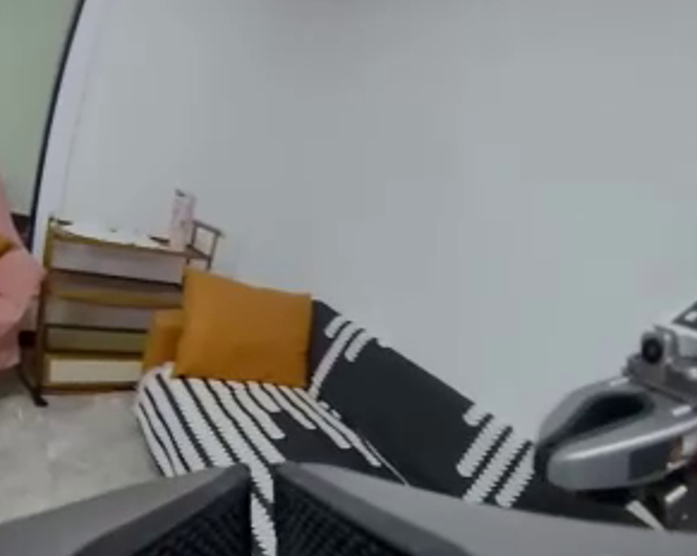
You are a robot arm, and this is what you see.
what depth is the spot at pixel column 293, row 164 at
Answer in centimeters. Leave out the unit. 168
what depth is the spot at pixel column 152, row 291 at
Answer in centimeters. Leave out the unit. 143
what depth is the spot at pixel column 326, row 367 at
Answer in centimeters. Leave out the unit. 131
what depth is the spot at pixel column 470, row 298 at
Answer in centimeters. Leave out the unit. 111
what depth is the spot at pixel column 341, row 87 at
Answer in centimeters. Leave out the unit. 153
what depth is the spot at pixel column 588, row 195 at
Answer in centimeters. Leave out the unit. 92
